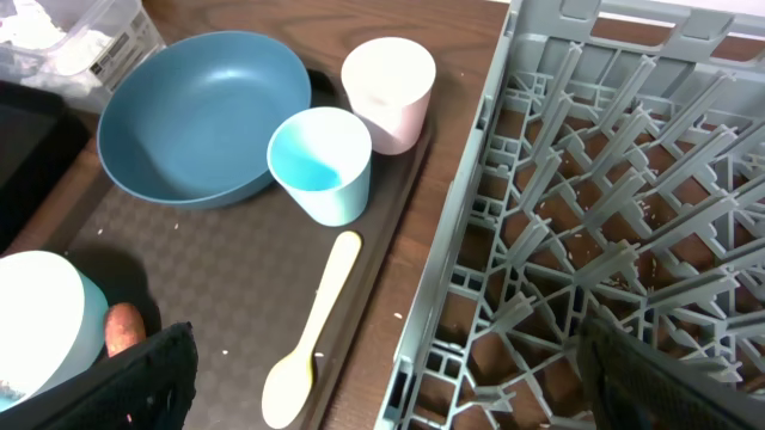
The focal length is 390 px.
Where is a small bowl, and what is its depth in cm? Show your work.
Location: (200, 105)
Edge pixels: (160, 202), (245, 32)
Size in pixels = sqrt((245 - 160)**2 + (202 - 32)**2) = 190 px
Actual size ~ 19.2 cm
Distance = focal length * actual size / size in pixels = 390 * 19.2 / 190 = 39.4 cm
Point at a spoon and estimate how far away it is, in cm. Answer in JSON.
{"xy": [291, 375], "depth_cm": 29.2}
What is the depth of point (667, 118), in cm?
36.2
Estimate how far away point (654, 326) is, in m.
0.282
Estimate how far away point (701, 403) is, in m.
0.060
